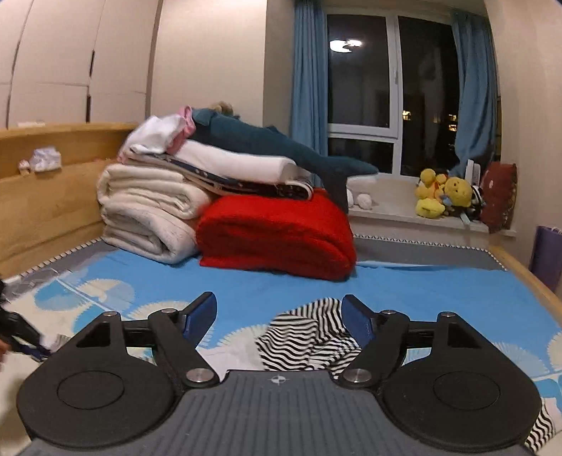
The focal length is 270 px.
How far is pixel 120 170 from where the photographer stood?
1.037m

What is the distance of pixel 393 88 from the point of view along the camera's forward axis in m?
1.789

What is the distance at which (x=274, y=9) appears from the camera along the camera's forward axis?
49.65 inches

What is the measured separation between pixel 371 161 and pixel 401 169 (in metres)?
0.257

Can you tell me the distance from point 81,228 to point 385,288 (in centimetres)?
133.7

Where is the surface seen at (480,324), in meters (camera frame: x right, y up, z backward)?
(0.582, -0.277, -0.579)

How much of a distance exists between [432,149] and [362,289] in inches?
63.19

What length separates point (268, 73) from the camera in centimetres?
132.6

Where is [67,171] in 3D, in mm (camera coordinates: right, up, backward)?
(-964, 264, -907)

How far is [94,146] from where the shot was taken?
105.9 centimetres

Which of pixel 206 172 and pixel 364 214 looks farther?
pixel 364 214

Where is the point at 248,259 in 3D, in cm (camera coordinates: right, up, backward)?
(-11.5, -11.1, -94.0)

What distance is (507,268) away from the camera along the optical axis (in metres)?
0.895

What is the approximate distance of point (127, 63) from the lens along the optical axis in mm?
1184

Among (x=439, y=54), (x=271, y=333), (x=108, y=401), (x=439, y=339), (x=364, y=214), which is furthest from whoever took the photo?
(x=439, y=54)

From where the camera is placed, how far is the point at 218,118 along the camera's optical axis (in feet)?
3.616

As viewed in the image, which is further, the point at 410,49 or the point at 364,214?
the point at 410,49

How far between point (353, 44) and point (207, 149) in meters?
1.648

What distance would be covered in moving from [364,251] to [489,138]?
137.5 cm

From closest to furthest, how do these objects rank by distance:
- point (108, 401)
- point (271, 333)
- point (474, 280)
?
point (108, 401)
point (271, 333)
point (474, 280)

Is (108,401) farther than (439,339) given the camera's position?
No

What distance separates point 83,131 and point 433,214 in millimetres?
1780

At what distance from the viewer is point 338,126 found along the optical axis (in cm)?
200.4
